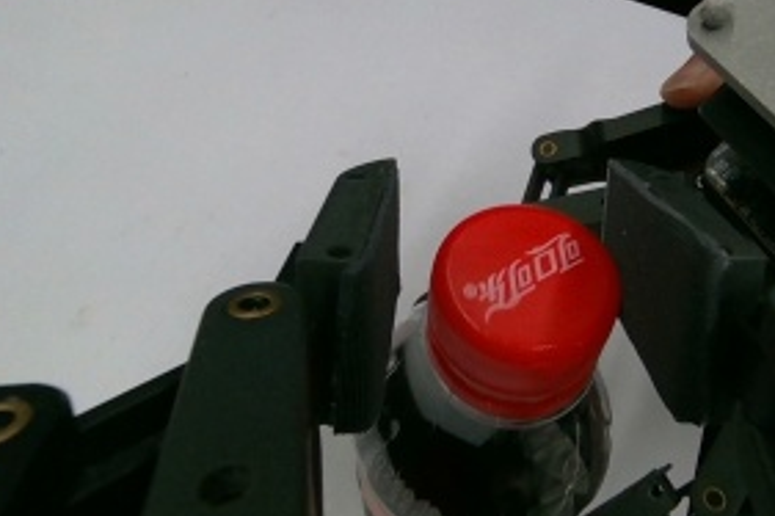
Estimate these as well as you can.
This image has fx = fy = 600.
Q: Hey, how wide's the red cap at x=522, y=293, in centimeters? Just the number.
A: 3.1
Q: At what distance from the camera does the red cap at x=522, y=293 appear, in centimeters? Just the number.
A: 10.3
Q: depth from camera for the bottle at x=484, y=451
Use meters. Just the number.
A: 0.119
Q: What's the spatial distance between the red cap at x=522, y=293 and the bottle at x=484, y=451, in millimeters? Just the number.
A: 38
